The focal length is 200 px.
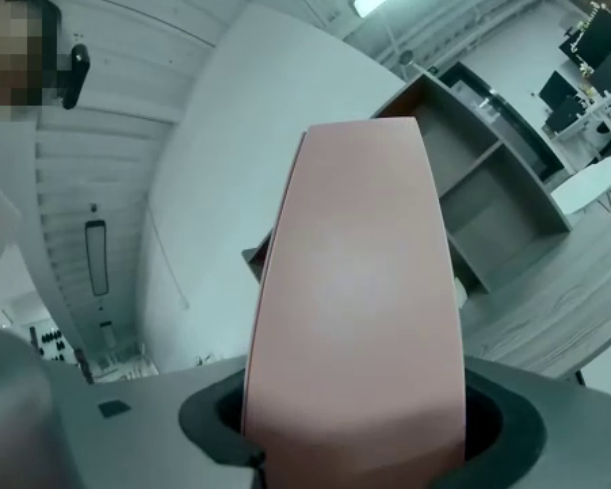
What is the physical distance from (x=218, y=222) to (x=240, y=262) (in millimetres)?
273

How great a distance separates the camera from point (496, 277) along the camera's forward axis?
38.4cm

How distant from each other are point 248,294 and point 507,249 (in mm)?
1117

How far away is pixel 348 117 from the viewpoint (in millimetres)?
661

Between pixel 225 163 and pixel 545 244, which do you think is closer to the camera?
pixel 545 244

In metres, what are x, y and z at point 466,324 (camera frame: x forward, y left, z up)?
(0.333, -0.338, -0.175)

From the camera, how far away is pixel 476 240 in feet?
1.478

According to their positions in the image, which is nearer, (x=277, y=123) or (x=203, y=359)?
(x=277, y=123)

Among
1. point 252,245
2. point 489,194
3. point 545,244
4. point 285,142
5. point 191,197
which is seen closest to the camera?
point 545,244

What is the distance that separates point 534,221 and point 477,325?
0.362 meters

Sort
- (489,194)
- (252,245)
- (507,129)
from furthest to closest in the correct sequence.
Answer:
(507,129), (252,245), (489,194)

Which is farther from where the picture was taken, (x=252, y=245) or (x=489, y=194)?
(x=252, y=245)

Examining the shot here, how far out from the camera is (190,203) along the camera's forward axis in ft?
4.450

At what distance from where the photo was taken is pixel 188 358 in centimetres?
182.1

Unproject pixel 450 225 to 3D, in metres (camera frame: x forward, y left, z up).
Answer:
(0.490, -0.410, 0.059)

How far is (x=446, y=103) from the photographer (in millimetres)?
405

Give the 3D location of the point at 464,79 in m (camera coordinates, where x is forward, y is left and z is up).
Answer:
(1.990, -2.200, 2.568)

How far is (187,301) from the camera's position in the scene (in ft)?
5.138

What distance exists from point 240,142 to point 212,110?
452 millimetres

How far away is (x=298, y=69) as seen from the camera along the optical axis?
0.772 metres

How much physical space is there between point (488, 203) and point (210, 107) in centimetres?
155.8

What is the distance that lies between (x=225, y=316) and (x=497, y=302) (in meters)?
1.346

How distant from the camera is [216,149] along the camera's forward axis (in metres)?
1.139
